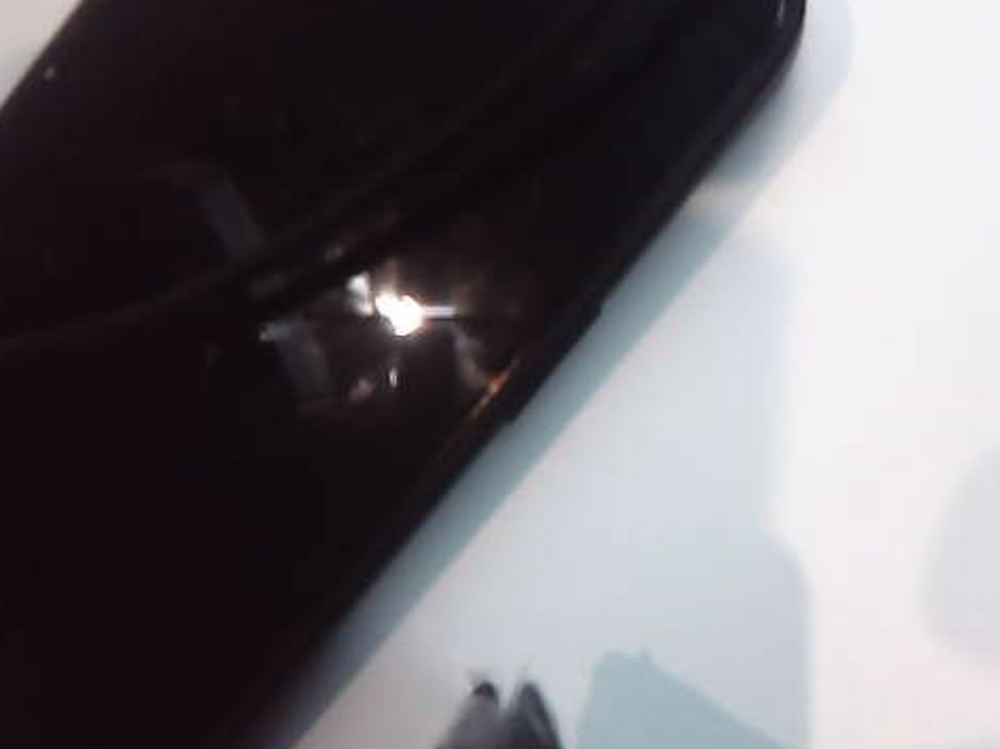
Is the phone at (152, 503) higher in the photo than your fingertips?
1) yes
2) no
1) yes
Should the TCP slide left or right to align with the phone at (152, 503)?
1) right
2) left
2) left
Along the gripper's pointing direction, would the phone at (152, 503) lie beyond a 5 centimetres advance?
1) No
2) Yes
1) No
